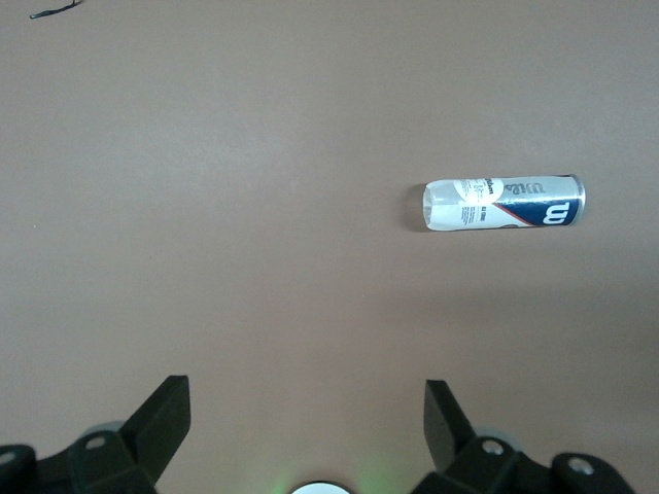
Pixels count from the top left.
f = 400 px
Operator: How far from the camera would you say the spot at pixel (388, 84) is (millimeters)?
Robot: 608
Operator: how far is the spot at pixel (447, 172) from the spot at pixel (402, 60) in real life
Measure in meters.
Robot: 0.184
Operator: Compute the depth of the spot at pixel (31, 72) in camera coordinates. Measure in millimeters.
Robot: 619
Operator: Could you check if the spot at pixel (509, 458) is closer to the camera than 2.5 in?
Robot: no
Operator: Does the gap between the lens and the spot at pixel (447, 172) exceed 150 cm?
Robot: no
